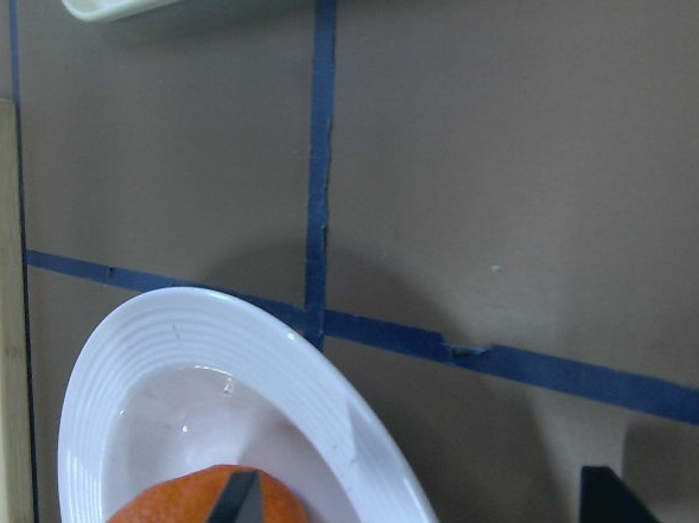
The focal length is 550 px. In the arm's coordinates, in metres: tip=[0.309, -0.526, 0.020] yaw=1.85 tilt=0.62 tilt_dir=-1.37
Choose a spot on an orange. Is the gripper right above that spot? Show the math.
Orange: pixel (172, 510)
Where the gripper would land: (418, 486)
Error right in the picture ≈ -0.077 m
Error up in the picture ≈ -0.015 m
Picture right, in the arm's axes = (cos(yaw), sin(yaw)) = (cos(1.85), sin(1.85)) = (-0.276, 0.961)
Picture up, in the arm's axes = (-sin(yaw), cos(yaw)) = (-0.961, -0.276)
Move = error right × picture right + error up × picture up = -0.077 × (-0.276, 0.961) + (-0.015) × (-0.961, -0.276) = (0.036, -0.070) m
Goal = tip + move = (0.309, -0.526) + (0.036, -0.070) = (0.345, -0.596) m
Length of the move = √(0.036² + (-0.070)²) = 0.079 m
Lined up (within 0.02 m)? 0.079 ≥ 0.02, so no
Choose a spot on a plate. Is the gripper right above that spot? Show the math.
Plate: pixel (190, 380)
Where the gripper would land: (418, 486)
Error right in the picture ≈ -0.100 m
Error up in the picture ≈ 0.020 m
Picture right, in the arm's axes = (cos(yaw), sin(yaw)) = (cos(1.85), sin(1.85)) = (-0.276, 0.961)
Picture up, in the arm's axes = (-sin(yaw), cos(yaw)) = (-0.961, -0.276)
Move = error right × picture right + error up × picture up = -0.100 × (-0.276, 0.961) + 0.020 × (-0.961, -0.276) = (0.008, -0.102) m
Goal = tip + move = (0.309, -0.526) + (0.008, -0.102) = (0.317, -0.628) m
Length of the move = √(0.008² + (-0.102)²) = 0.102 m
Lined up (within 0.02 m)? 0.102 ≥ 0.02, so no
